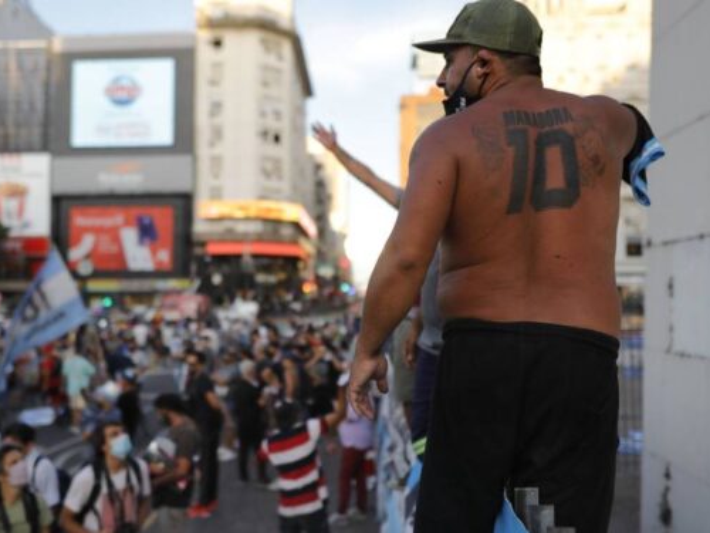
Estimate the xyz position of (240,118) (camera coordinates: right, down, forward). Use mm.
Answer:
(-9438, -12182, 66462)

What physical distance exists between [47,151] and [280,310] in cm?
2445

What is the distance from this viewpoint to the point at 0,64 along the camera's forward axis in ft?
224

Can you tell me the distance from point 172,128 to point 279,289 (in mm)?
16078

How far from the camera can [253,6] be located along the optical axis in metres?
67.6

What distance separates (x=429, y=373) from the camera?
3.67 meters

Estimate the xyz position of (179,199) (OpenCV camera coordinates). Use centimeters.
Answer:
(-1458, -555, 6674)

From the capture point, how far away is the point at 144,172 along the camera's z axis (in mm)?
66606

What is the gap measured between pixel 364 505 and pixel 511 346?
7.67 metres

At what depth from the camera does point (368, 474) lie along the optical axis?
9.61 meters

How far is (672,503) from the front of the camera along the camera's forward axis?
15.8ft

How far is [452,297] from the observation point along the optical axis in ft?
6.67

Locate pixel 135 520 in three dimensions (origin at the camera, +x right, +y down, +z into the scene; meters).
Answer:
(-1.58, 1.83, 5.75)

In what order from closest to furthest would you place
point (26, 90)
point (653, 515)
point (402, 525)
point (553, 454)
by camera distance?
point (553, 454) < point (402, 525) < point (653, 515) < point (26, 90)

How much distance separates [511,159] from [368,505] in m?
8.28

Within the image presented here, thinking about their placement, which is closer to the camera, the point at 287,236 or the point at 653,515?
the point at 653,515

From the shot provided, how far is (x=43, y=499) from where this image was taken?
5.51 m

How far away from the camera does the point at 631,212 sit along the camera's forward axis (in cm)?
3880

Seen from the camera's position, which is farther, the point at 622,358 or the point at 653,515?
the point at 622,358

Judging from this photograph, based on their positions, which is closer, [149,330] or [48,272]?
[48,272]

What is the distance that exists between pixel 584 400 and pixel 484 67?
88 cm

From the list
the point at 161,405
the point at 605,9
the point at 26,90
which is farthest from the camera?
the point at 26,90

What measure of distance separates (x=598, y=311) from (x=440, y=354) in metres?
0.40
